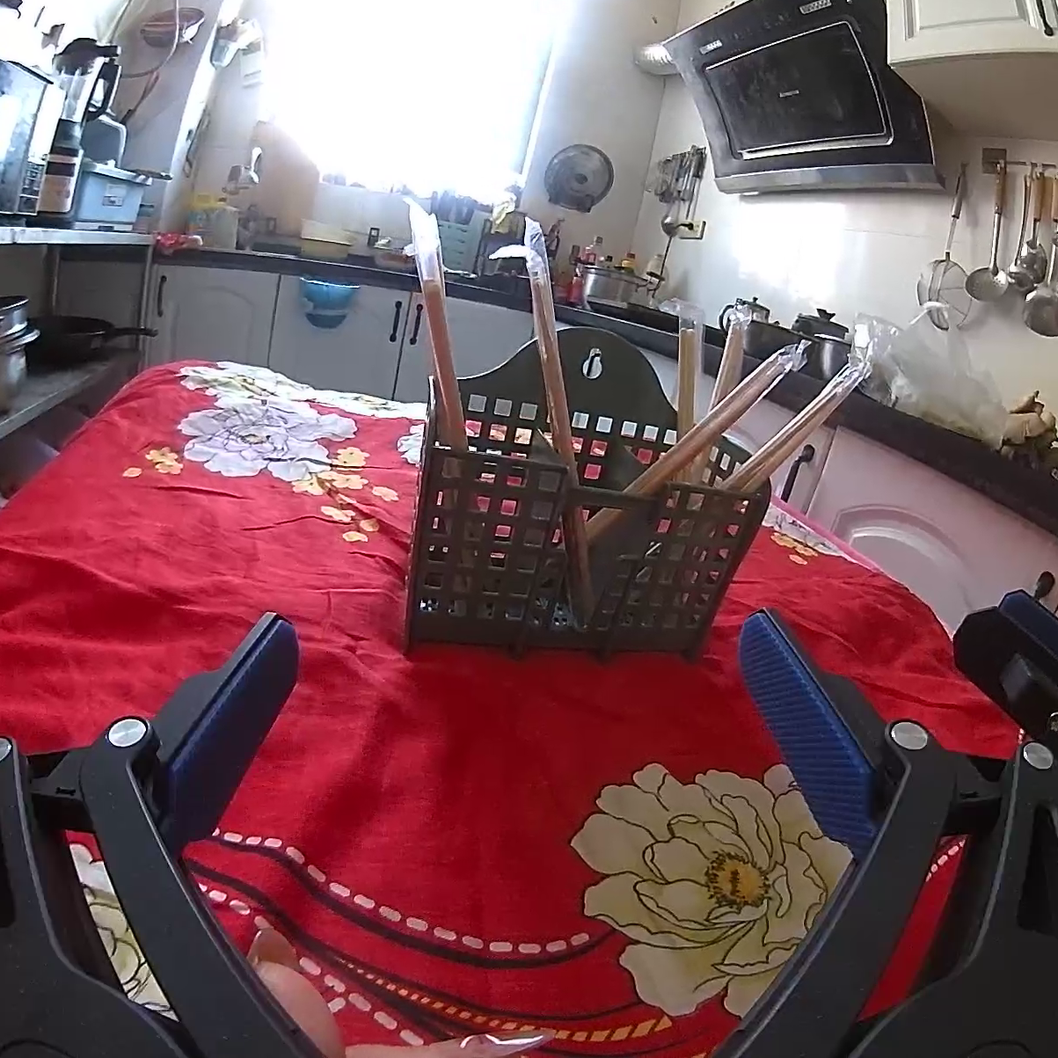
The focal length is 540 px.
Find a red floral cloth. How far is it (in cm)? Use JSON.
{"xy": [572, 845], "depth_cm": 16.1}
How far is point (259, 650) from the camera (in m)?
0.090
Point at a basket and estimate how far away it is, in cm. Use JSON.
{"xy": [490, 539], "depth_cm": 24.8}
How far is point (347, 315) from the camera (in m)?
1.536
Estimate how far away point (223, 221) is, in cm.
155.8
